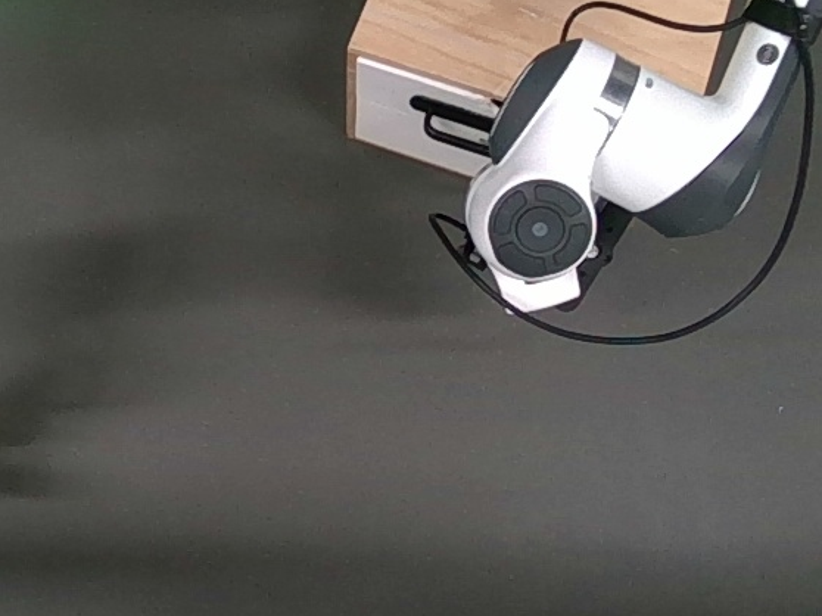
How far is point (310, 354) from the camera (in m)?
1.07
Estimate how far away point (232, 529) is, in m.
1.01
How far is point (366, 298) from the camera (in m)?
1.09
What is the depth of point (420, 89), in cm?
96.9
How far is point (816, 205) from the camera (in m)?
1.10
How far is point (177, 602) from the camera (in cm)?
98.5
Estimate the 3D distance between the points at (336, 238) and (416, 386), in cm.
19.4
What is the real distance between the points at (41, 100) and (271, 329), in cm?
41.2
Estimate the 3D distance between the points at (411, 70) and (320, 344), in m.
0.32
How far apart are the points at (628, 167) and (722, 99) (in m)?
0.08
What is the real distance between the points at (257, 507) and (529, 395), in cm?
31.6
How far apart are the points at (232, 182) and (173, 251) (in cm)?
11.0
